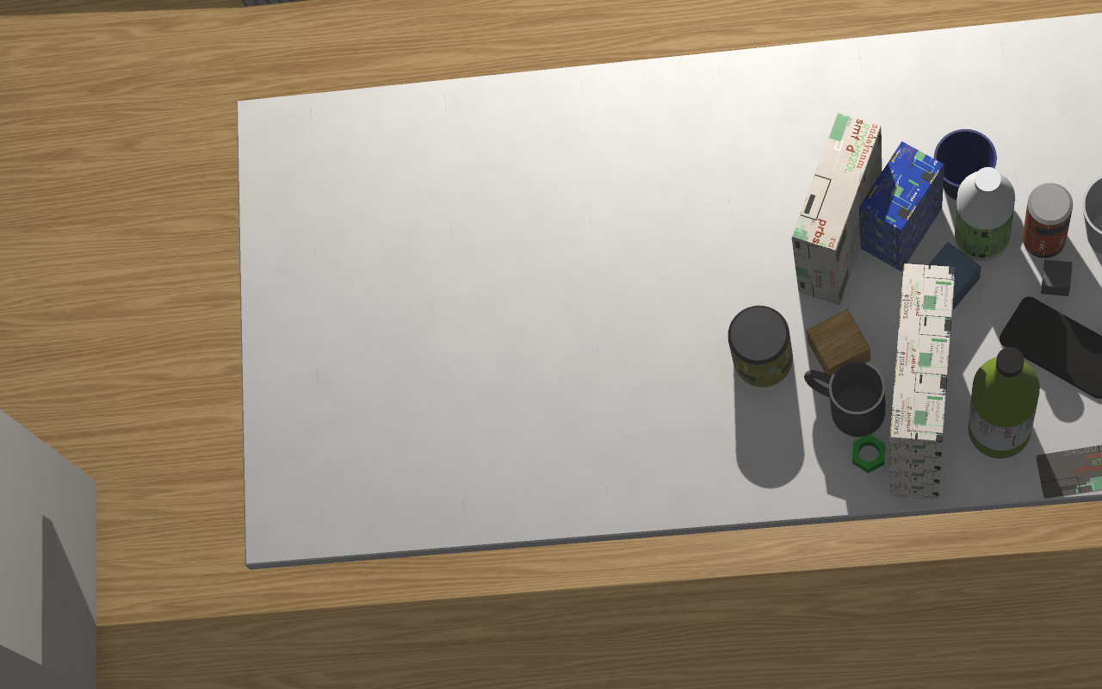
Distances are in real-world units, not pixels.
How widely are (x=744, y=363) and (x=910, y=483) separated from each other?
24.3cm

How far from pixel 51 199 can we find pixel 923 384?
2037mm

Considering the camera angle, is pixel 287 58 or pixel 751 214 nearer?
pixel 751 214

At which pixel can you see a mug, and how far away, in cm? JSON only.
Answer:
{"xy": [853, 396], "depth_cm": 307.2}

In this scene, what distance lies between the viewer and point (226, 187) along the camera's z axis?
4294 mm

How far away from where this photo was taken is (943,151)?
3087mm

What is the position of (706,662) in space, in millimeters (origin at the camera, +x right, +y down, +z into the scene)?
(245, 502, 3956)

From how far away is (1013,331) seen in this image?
120.63 inches

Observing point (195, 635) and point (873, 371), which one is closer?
point (873, 371)

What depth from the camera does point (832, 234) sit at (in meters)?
2.913

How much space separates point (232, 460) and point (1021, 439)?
1.611m

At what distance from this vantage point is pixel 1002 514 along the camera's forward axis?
3960mm

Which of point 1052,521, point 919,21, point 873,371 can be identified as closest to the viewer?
point 873,371

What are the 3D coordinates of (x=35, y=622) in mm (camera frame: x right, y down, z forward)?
(-781, 421, 3801)

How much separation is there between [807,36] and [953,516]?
2.817 ft

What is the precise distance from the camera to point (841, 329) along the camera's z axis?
9.983 feet

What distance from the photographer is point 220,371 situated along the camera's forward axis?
4.201m

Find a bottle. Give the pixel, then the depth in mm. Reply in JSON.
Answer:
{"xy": [984, 214], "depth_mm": 2957}

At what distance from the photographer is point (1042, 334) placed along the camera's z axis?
305.8cm
